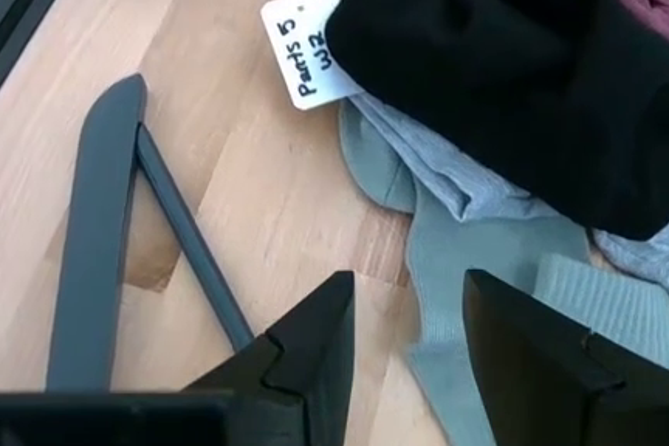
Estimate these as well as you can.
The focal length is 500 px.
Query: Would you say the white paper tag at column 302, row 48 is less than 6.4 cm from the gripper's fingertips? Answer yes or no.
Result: No.
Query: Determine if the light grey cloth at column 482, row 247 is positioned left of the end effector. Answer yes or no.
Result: No.
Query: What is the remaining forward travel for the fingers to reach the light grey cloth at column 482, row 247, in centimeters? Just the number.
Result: 10.8
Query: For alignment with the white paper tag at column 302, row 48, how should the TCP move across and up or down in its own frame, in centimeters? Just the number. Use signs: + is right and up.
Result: -3.5, 4.3
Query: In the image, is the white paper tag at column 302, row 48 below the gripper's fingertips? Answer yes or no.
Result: No.
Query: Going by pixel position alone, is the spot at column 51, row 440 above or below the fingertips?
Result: Below.
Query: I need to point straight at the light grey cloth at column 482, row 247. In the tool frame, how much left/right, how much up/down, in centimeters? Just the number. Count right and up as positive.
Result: 4.5, -4.1
